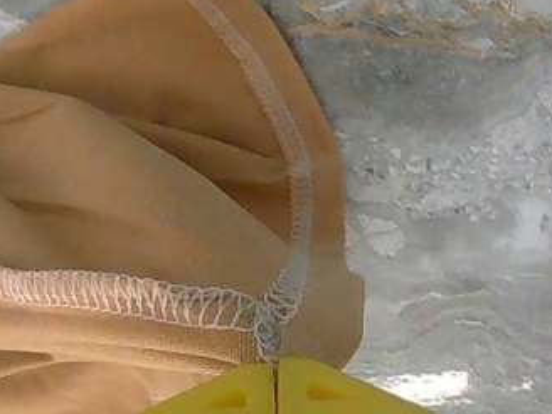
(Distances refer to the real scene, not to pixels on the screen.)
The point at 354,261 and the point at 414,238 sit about 2.2 centimeters from each other.
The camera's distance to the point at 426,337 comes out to 22.4 centimeters.
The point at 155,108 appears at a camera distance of 22.0 centimeters.
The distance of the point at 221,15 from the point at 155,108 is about 3.9 centimeters.
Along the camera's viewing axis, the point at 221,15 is 20.7 centimeters out.
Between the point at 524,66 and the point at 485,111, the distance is 1.8 centimeters.
